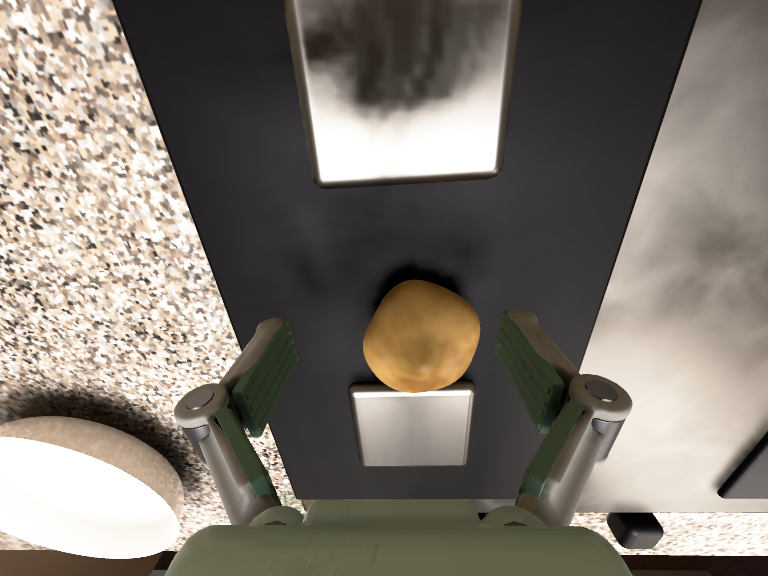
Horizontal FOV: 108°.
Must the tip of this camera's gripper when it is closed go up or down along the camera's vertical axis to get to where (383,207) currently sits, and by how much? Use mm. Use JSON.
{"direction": "up", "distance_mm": 64}

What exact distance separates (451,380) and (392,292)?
6.0cm

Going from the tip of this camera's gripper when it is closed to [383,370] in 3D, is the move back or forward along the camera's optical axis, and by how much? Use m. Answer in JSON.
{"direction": "forward", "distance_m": 0.018}

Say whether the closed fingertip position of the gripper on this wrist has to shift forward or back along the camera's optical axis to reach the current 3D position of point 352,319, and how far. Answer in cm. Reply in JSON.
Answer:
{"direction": "forward", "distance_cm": 4.6}

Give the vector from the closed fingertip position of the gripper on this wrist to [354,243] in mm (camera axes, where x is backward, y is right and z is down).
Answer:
(-23, -21, -47)

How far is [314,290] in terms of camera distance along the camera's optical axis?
0.562 feet

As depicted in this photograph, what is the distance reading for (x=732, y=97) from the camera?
0.419ft

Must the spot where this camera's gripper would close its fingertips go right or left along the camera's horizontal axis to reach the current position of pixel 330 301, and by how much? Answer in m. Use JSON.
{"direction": "left", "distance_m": 0.038}

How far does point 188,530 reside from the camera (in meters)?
0.42

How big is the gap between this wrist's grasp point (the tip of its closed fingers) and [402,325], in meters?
0.01

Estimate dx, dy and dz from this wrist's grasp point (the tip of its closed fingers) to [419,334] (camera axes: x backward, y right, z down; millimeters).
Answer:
(-8, 13, 2)

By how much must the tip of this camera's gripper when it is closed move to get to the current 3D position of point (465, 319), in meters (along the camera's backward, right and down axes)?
(-0.014, 0.038, -0.005)

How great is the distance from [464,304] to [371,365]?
62 millimetres

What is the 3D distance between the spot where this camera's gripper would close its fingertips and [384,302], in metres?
0.02

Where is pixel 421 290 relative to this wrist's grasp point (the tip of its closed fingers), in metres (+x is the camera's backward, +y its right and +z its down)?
(-0.013, 0.015, -0.021)

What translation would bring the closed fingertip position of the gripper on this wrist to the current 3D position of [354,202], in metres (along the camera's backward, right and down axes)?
(-0.012, -0.020, -0.067)

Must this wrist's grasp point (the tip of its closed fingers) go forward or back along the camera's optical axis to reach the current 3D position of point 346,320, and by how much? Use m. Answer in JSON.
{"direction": "forward", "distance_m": 0.046}

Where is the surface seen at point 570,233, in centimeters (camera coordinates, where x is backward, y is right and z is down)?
(-15.1, 10.0, -2.9)

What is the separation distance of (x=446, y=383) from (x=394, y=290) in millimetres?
61

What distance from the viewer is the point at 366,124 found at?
11.9cm
